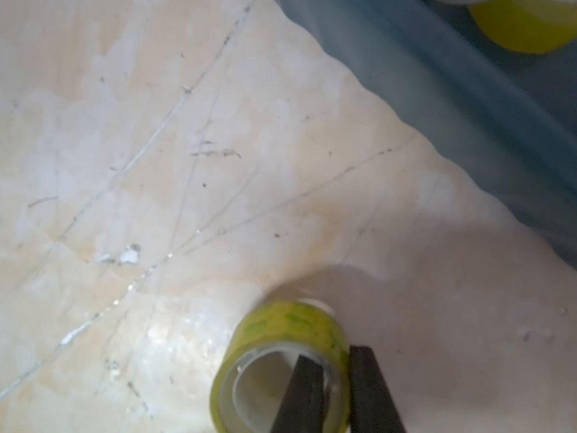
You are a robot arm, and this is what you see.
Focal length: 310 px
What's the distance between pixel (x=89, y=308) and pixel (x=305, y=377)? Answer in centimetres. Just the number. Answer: 8.3
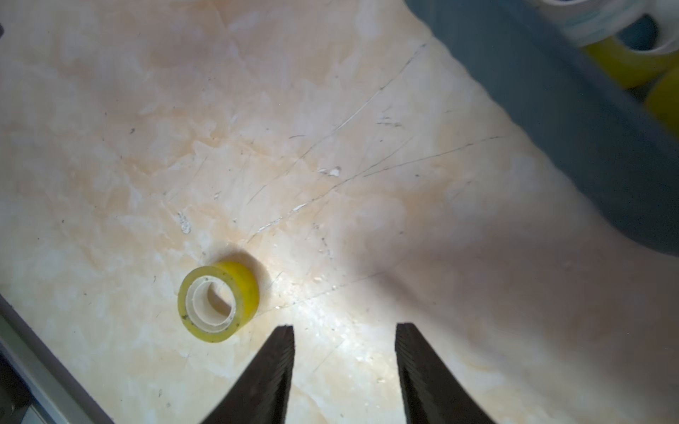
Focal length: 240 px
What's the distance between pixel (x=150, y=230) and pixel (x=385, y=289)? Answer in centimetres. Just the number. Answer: 18.1
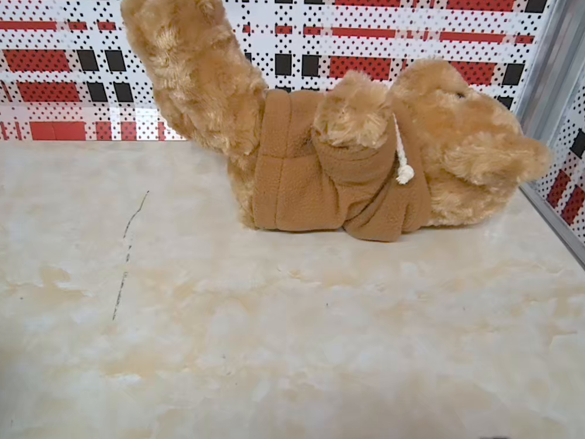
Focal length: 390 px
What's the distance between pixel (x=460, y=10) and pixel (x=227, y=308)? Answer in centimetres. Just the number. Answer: 37.9
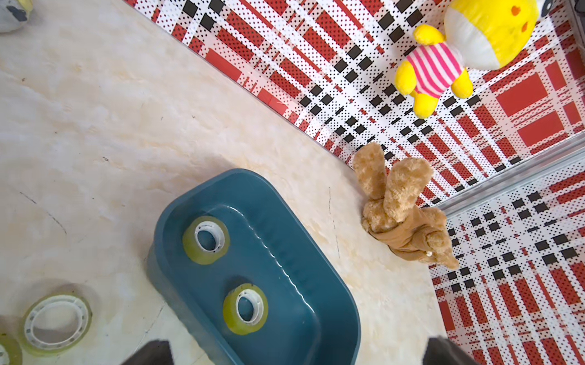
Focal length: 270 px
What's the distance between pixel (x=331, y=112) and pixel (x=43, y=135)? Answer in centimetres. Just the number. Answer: 49.1
